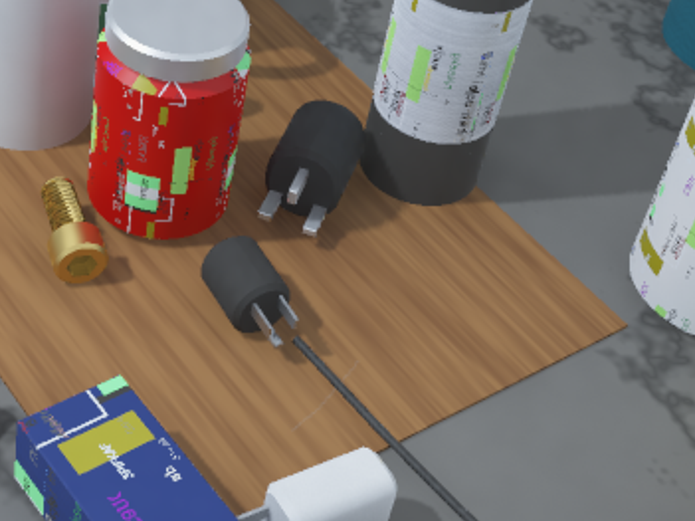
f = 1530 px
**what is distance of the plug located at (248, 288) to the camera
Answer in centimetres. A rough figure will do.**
Around 65 cm.

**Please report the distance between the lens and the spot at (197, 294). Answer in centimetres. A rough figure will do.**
Around 68 cm.

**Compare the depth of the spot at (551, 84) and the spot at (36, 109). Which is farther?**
The spot at (551, 84).

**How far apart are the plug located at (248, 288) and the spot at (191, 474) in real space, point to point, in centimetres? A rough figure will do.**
Around 11 cm.

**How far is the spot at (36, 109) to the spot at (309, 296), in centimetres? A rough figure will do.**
Around 16 cm.

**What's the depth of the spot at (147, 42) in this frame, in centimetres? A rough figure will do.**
Around 63 cm.

